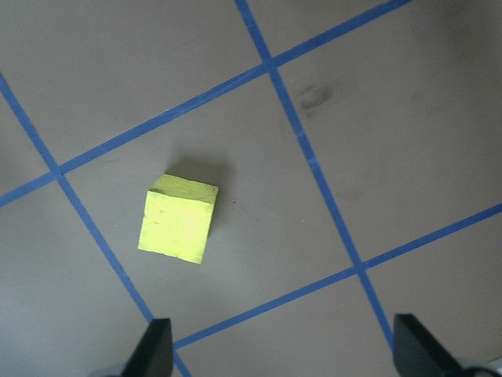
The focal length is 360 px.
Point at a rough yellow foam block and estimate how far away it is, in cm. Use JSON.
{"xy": [180, 204], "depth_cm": 33.3}
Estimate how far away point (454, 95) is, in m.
0.365
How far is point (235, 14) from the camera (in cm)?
34.3
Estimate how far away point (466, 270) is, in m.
0.418
